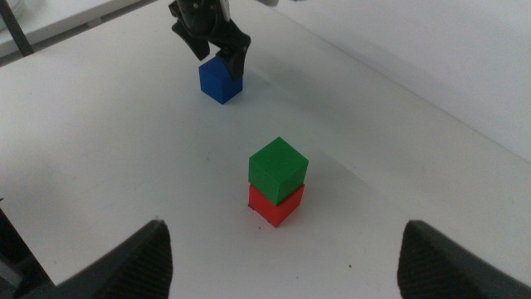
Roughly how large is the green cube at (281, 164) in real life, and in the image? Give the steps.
Real size ~ 6.9 cm
Opposite edges: (257, 189), (296, 150)
Apparent size = sqrt((296 - 257)**2 + (189 - 150)**2) = 55 px
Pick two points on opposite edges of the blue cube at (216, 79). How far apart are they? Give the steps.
Real size ~ 7.0 cm
Opposite edges: (201, 65), (233, 95)
Apparent size = sqrt((233 - 201)**2 + (95 - 65)**2) = 44 px
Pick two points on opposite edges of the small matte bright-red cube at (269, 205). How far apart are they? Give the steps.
Real size ~ 6.5 cm
Opposite edges: (250, 206), (298, 205)
Apparent size = sqrt((298 - 250)**2 + (206 - 205)**2) = 48 px
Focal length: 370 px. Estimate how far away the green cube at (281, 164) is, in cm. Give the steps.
Depth = focal length * real size / apparent size = 370 * 6.9 / 55 = 46.4 cm
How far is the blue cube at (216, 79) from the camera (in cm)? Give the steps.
Depth = focal length * real size / apparent size = 370 * 7.0 / 44 = 58.9 cm
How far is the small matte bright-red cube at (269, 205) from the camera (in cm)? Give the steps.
Depth = focal length * real size / apparent size = 370 * 6.5 / 48 = 50.1 cm
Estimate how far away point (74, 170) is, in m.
0.53
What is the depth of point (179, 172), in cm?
53.9
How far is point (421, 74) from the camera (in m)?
0.66
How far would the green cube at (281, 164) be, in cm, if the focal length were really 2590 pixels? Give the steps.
Depth = focal length * real size / apparent size = 2590 * 6.9 / 55 = 324.9 cm
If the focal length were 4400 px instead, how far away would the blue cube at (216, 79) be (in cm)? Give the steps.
Depth = focal length * real size / apparent size = 4400 * 7.0 / 44 = 700.0 cm
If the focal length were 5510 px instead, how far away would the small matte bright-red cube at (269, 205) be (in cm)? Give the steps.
Depth = focal length * real size / apparent size = 5510 * 6.5 / 48 = 746.1 cm
